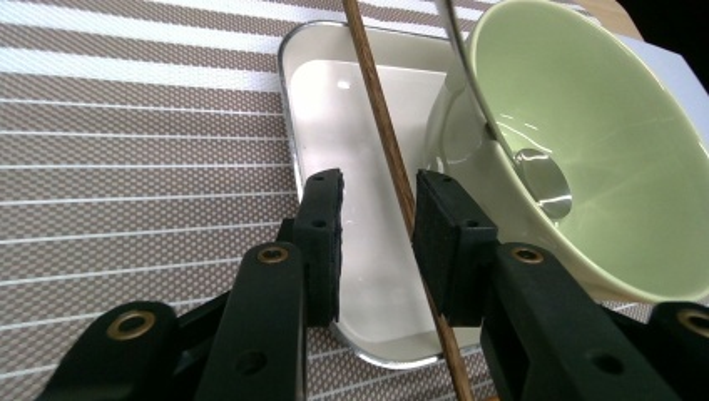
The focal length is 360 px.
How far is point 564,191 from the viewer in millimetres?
181

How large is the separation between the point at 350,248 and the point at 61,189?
101 mm

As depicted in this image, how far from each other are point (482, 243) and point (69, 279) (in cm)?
11.8

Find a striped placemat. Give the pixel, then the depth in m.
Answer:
(126, 167), 0.129 m

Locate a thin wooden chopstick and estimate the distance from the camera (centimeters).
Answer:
(385, 142), 14.8 centimeters

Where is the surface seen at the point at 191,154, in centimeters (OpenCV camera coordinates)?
(-6.3, -1.8, 14.0)

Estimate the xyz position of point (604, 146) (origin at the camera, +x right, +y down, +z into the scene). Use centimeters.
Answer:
(12.2, -2.7, 17.6)

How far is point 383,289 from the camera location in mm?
145

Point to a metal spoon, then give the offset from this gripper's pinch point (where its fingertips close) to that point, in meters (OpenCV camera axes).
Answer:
(540,179), offset (0.081, -0.012, 0.065)

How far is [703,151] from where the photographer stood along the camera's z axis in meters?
0.150

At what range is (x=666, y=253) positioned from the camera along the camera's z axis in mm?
139

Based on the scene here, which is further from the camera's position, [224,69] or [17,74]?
[224,69]

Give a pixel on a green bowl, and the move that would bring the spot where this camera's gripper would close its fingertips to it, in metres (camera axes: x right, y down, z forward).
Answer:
(586, 142), offset (0.106, -0.031, 0.069)

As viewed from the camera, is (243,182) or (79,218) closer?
(79,218)

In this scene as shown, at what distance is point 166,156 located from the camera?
136 millimetres

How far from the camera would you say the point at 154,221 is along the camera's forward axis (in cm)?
12.5

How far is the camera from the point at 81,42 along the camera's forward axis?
0.140 meters

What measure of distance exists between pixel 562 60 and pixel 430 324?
0.435 feet

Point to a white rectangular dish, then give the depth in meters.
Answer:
(351, 126), 0.170 meters

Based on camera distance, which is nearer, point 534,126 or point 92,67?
point 92,67

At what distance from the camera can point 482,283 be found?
0.075 m

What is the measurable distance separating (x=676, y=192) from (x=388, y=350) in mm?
138
